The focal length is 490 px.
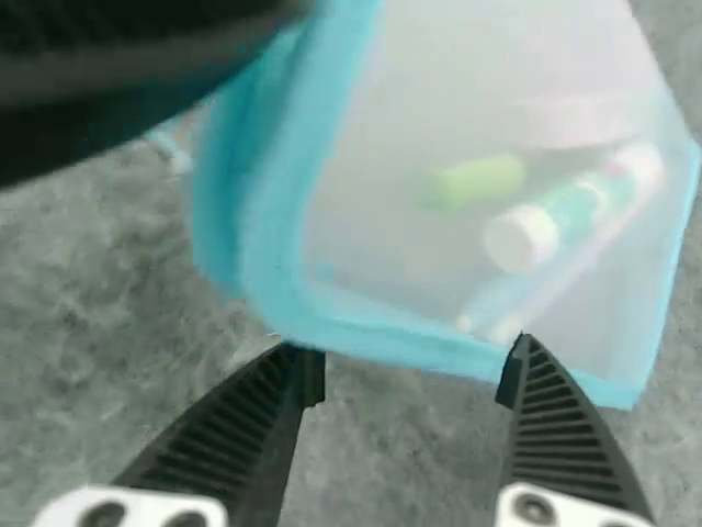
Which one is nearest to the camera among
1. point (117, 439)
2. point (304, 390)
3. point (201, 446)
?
point (201, 446)

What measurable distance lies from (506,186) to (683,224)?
0.326 ft

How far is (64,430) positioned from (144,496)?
4.75 inches

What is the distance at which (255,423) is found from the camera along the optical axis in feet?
0.317

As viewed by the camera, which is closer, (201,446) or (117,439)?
(201,446)

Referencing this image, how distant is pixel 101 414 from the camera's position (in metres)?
0.171

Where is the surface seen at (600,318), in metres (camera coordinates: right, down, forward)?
(0.106, 0.024, 0.220)

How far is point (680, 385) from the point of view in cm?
22.2

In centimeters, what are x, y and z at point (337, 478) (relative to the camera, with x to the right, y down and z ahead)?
(-0.9, 7.9, 18.3)

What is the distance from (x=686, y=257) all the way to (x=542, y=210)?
0.269 ft

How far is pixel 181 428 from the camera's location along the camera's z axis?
90mm

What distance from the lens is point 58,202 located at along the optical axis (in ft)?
0.591

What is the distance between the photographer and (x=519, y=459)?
0.286 ft

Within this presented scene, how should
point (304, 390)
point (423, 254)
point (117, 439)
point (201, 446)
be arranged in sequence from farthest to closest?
point (423, 254)
point (117, 439)
point (304, 390)
point (201, 446)

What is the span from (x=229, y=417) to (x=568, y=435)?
6.4 cm

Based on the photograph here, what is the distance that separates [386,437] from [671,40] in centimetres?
25.7

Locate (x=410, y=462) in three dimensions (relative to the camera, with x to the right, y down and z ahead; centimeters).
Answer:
(1.9, 7.6, 19.0)

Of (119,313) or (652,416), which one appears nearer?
(119,313)

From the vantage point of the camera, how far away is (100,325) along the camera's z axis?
176mm

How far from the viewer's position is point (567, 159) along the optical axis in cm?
22.8

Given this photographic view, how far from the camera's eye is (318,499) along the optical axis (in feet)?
0.591

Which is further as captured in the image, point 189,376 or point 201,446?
point 189,376

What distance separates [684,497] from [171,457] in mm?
225
